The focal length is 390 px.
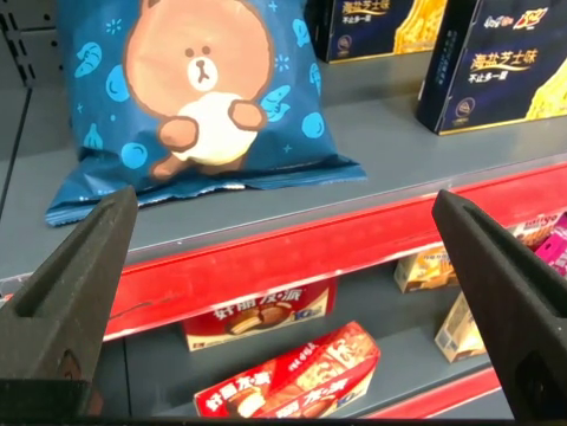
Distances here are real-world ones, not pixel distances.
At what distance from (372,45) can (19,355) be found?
1.663 feet

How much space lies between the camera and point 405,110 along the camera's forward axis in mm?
379

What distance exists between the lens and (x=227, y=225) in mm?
241

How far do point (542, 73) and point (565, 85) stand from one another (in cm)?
3.4

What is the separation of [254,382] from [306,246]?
301 millimetres

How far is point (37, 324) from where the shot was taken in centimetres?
6.8

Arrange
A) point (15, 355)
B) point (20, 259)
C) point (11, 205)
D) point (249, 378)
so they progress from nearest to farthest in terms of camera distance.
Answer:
point (15, 355)
point (20, 259)
point (11, 205)
point (249, 378)

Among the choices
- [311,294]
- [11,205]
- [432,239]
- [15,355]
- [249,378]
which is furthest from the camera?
[311,294]

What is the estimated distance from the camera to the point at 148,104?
8.52 inches

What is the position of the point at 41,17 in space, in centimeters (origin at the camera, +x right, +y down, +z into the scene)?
(-24.0, -19.4, 36.5)

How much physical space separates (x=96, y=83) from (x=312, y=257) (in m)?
0.17

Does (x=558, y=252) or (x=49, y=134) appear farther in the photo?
(x=558, y=252)

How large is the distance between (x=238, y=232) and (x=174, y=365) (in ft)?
1.51

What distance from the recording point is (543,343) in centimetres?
7.6

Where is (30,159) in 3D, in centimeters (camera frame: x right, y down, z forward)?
(-20.0, -4.2, 29.1)

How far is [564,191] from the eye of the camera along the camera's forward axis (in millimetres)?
326

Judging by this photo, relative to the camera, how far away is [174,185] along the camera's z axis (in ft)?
0.82

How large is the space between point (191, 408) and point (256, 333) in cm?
15.9

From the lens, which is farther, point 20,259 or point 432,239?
point 432,239

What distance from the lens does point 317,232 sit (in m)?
0.25

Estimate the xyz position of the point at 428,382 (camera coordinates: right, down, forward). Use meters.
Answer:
(0.230, 0.271, 0.627)

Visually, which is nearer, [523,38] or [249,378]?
[523,38]

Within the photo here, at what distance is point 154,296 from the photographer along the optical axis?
223 mm
